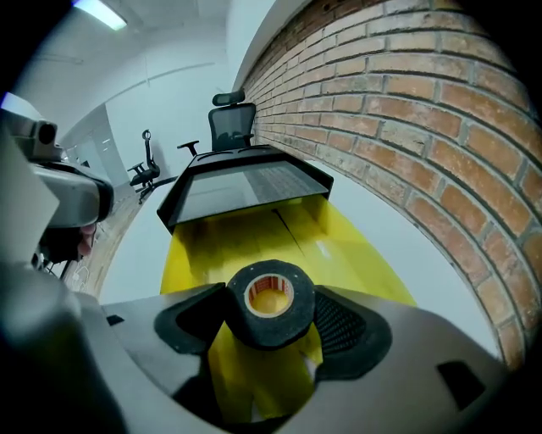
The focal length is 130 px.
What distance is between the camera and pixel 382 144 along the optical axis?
0.727ft

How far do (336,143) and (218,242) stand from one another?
441 mm

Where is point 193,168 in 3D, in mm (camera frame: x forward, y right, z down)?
(204, -145, -97)

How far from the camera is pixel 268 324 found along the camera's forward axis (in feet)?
0.270

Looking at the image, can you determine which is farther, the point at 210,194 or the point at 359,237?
the point at 210,194

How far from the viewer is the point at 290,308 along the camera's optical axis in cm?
8.9

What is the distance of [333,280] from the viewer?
0.126 meters

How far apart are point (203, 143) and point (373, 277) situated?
9.155 feet

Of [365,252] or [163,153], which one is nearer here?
[365,252]

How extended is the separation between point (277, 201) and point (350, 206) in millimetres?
188

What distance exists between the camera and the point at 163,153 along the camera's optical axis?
5.938 ft

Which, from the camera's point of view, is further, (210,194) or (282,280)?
(210,194)

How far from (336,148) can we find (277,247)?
1.298 ft

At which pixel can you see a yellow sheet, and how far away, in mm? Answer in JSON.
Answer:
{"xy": [246, 238], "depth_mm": 170}

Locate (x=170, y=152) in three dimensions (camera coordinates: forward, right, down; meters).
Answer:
(1.869, -1.917, -1.296)

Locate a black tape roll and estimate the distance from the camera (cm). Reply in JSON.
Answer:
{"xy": [269, 304], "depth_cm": 10.9}

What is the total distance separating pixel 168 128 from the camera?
5.232 feet

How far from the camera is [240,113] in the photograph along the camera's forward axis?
97.4cm

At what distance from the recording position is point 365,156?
0.277 metres
